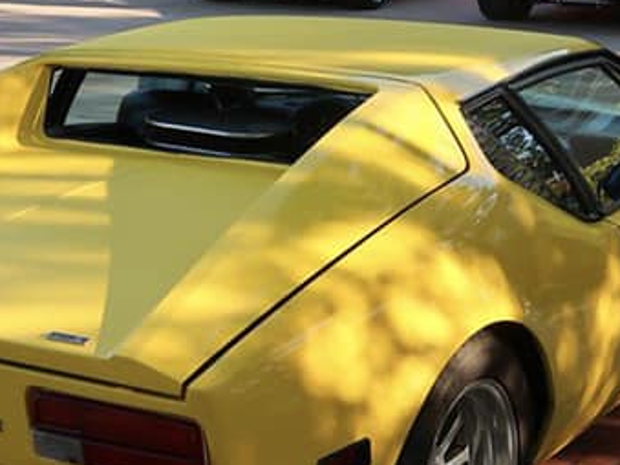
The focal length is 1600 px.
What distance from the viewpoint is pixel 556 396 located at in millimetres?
3951

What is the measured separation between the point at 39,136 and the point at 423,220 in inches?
57.8

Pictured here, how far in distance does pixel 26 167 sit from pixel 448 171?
1.22m

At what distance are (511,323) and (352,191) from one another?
0.48m

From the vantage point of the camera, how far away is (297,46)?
14.9 feet

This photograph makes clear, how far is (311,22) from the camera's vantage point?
5.02m

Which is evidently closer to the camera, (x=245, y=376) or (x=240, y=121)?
(x=245, y=376)

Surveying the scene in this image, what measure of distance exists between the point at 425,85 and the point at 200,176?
62cm

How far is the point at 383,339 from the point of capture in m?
3.33

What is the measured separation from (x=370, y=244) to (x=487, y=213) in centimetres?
44

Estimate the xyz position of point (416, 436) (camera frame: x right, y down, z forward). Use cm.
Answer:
(22, 43, 341)

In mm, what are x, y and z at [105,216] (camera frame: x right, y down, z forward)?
(-503, -39, 3928)

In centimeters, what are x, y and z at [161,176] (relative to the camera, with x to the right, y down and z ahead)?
(-39, -15, 422)

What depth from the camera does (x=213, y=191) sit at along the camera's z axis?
406cm

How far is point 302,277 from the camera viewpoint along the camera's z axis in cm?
331

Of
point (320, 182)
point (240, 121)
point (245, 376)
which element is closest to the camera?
point (245, 376)

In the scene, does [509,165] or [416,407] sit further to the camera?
[509,165]

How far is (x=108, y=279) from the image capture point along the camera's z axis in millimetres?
3511

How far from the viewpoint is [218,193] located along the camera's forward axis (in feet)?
13.3

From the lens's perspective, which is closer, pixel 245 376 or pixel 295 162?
pixel 245 376

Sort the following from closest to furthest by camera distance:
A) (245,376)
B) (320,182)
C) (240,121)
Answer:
(245,376) < (320,182) < (240,121)

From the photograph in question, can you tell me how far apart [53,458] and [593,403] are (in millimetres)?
1675

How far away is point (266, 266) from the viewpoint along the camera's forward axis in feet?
10.9
